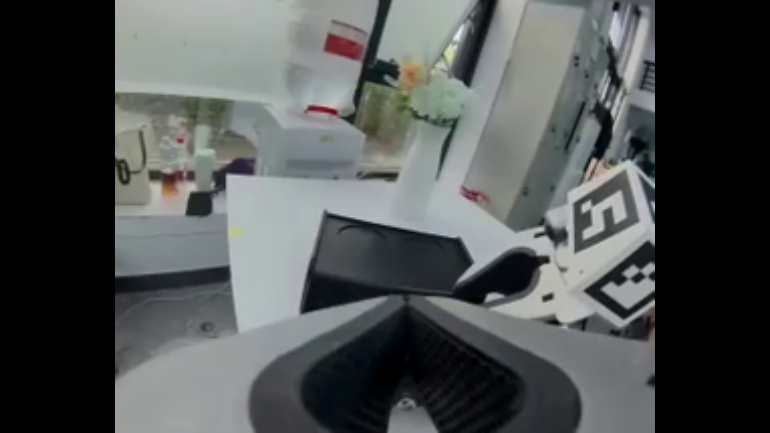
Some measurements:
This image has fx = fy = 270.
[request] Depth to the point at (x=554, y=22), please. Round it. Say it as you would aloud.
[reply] One hundred twenty-eight centimetres
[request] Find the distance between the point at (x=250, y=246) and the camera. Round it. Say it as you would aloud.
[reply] Forty-three centimetres
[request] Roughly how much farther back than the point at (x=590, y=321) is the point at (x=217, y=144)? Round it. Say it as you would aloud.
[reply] One hundred twelve centimetres
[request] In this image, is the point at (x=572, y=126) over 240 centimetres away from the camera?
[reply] No
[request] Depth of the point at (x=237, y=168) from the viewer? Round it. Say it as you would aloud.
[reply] One hundred thirteen centimetres
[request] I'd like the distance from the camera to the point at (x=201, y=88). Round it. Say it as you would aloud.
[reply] One hundred three centimetres
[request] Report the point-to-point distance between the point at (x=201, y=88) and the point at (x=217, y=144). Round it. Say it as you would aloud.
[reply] Thirty-four centimetres
